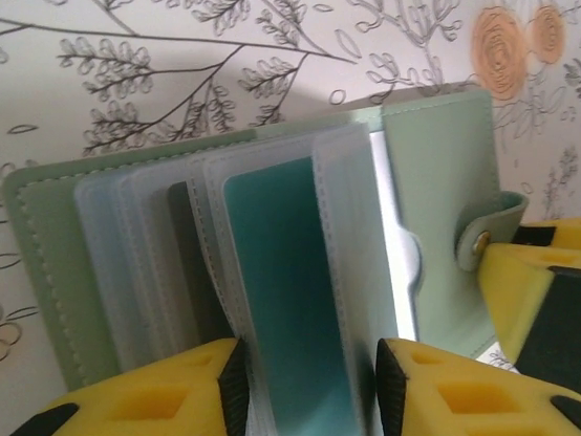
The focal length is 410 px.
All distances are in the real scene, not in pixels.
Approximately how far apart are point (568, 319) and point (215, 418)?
4.04 inches

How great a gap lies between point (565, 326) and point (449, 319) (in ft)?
0.136

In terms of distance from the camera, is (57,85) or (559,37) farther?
(559,37)

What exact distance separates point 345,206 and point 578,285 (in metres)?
0.070

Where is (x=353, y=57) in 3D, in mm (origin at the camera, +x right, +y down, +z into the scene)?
(20, -51, 127)

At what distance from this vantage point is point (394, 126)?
129 mm

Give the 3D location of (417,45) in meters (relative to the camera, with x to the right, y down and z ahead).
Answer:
(0.045, -0.061, 0.141)

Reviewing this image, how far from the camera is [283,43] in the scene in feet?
0.374

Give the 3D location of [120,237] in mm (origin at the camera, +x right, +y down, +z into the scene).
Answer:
(-38, 4, 92)

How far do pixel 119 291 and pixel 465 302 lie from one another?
0.123 m

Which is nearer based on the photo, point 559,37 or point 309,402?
point 309,402

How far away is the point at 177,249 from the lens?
0.309 ft

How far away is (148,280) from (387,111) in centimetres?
8.8

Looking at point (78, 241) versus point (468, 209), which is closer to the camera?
point (78, 241)

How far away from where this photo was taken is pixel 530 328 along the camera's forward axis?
0.123 metres

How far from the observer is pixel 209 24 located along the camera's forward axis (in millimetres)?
103

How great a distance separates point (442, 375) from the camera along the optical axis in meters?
0.071

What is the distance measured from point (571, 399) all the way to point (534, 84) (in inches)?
6.39

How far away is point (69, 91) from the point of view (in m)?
0.089

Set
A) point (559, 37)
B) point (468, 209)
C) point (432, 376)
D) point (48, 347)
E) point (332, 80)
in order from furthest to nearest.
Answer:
1. point (559, 37)
2. point (468, 209)
3. point (332, 80)
4. point (48, 347)
5. point (432, 376)

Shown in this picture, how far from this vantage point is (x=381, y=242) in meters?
0.124

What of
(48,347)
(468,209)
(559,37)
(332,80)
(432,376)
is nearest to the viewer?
(432,376)

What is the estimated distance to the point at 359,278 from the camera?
106mm
